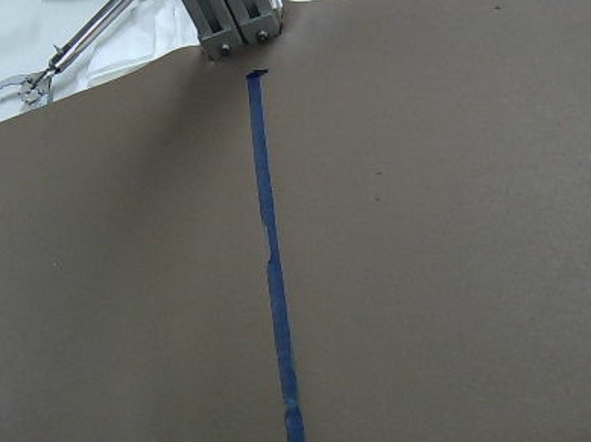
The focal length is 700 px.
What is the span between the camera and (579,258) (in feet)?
1.27

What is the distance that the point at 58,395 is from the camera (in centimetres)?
44.7

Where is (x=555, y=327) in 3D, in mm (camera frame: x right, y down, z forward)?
(135, 56, 370)

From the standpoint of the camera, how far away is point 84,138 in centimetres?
59.0

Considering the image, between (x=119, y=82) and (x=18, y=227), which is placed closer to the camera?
(x=18, y=227)

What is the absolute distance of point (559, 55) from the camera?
0.47 metres

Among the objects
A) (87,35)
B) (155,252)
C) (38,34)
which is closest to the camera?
(155,252)

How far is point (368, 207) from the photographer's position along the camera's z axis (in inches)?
17.88

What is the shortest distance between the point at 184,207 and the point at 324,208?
108mm

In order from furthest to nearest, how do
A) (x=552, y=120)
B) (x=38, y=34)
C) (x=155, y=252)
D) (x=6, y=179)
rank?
(x=38, y=34) → (x=6, y=179) → (x=155, y=252) → (x=552, y=120)

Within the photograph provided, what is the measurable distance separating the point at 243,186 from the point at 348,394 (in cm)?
18.0

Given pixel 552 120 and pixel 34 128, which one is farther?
pixel 34 128

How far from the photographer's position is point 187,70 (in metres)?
0.59

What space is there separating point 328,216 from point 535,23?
7.76 inches

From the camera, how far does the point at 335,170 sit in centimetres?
48.1

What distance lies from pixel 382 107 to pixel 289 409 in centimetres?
22.5

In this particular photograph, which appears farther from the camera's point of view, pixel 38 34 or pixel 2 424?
pixel 38 34

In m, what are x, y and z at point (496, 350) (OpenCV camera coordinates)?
(0.106, 0.068, 0.373)

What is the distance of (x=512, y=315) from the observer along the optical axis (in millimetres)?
381

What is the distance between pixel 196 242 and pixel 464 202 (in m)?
0.18

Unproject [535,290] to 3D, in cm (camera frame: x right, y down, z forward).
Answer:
(13.0, 3.8, 38.5)

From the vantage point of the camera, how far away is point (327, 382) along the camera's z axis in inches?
15.45

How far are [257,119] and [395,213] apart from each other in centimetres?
14.7
